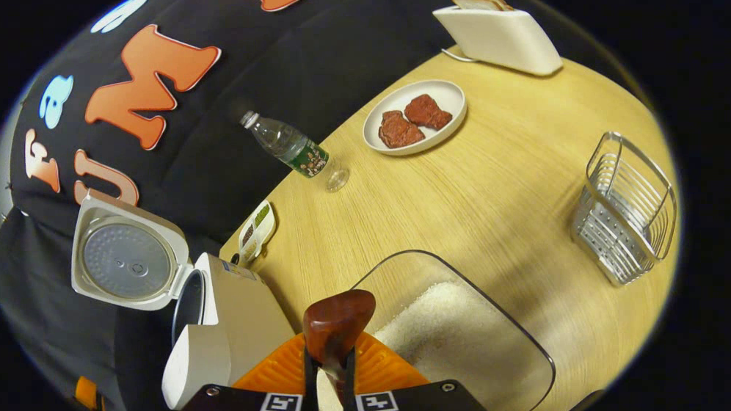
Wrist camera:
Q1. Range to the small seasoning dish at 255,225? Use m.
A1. 0.580 m

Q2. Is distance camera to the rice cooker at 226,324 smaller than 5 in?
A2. no

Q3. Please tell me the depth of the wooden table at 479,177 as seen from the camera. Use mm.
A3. 265 mm

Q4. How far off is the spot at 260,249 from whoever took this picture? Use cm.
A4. 51.0 cm

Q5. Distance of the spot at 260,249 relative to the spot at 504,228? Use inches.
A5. 19.9 in

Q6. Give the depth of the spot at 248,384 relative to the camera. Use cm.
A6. 6.1 cm

